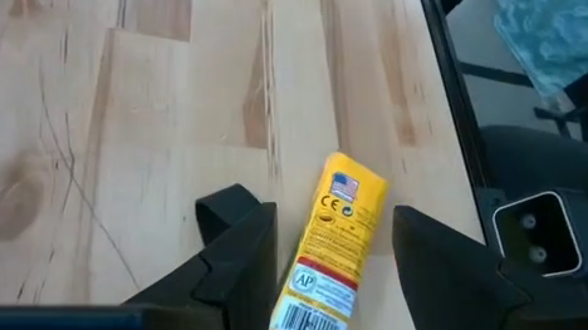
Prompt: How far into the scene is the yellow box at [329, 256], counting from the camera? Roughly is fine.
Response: 19 cm

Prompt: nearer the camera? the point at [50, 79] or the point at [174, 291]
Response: the point at [174, 291]

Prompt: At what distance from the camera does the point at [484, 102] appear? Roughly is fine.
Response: 170 cm

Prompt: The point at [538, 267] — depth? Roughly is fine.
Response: 22 cm

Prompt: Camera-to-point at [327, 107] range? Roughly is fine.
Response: 25 cm

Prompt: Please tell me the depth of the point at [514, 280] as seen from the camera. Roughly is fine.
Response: 7 cm

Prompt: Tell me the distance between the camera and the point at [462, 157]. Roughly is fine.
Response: 28 cm

